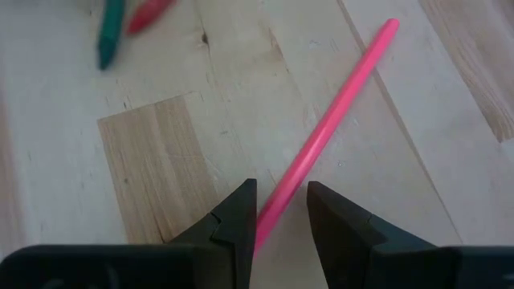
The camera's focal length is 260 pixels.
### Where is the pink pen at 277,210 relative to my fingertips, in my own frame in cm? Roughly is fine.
0 centimetres left, 0 centimetres down and 1 centimetre back

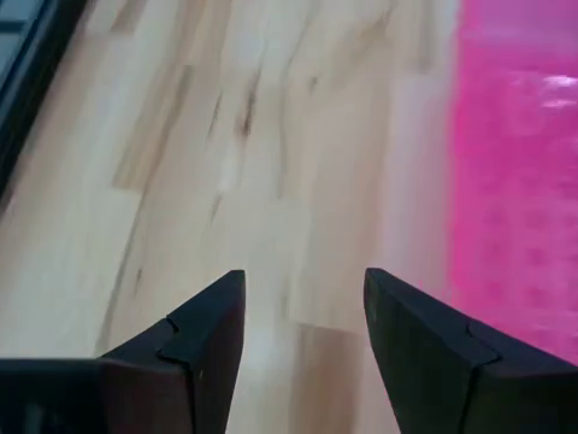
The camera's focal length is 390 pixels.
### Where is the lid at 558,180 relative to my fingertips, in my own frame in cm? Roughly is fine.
13 centimetres right, 1 centimetre up and 9 centimetres forward

